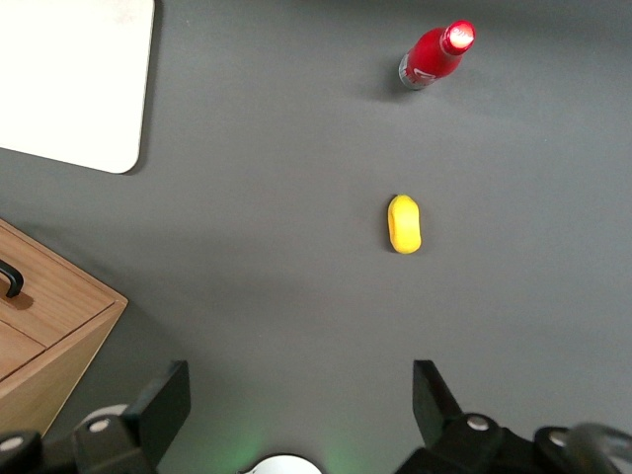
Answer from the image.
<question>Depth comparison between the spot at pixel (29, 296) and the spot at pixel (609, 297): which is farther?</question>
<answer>The spot at pixel (609, 297)</answer>
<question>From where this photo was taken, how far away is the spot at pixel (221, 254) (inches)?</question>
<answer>Approx. 23.0 in</answer>
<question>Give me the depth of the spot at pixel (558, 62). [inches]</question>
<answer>Approx. 20.3 in</answer>
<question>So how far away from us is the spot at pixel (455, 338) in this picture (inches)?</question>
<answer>Approx. 24.2 in</answer>
